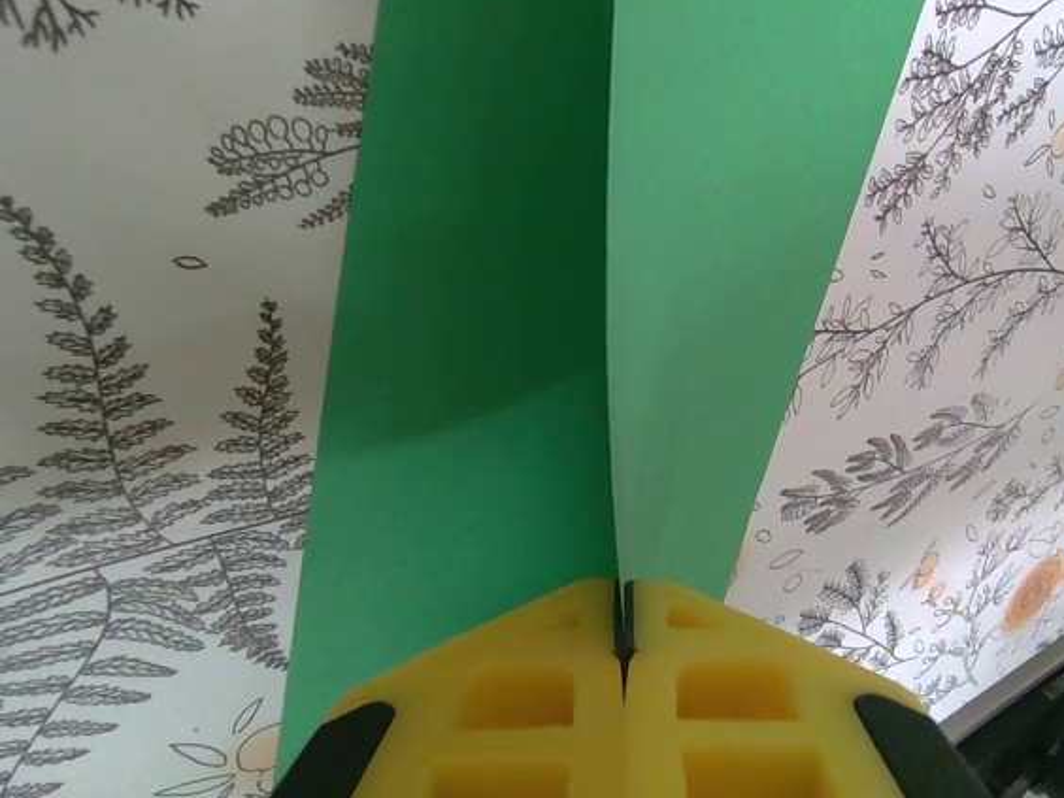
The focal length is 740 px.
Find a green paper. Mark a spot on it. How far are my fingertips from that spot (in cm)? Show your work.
Where the fingertips would meet: pixel (624, 615), depth: about 9.4 cm
Green paper: pixel (463, 495), depth: about 11.9 cm
Forward = object depth - fingertip depth = 11.9 - 9.4 = 2.5 cm
Right of the fingertips: about -2.6 cm
Down from the fingertips: about -1.0 cm
Distance = sqrt(forward^2 + right^2 + down^2) = sqrt(2.5^2 + (-2.6)^2 + (-1.0)^2) = 3.7 cm
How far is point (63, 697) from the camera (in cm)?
9.8
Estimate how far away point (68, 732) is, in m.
0.101
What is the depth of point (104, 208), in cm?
7.9
